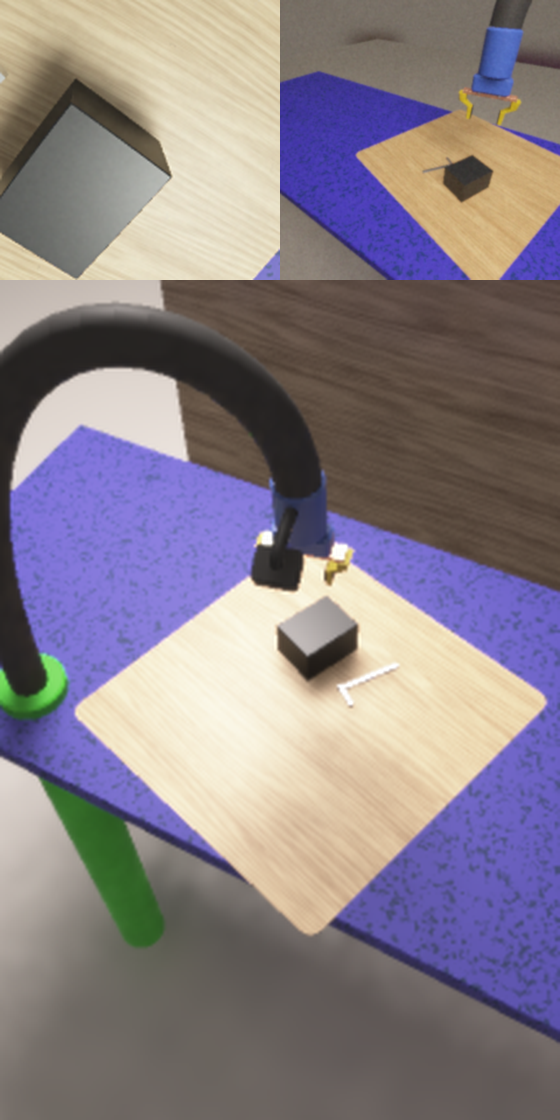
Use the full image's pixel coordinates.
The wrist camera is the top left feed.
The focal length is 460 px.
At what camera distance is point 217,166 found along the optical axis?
0.286 meters

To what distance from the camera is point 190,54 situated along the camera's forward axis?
10.21 inches

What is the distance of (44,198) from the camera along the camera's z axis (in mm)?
225

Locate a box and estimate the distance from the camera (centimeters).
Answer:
(78, 182), 22.4 centimeters

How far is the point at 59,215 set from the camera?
229 millimetres

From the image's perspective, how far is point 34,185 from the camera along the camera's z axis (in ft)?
0.729

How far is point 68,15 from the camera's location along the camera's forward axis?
0.805 feet
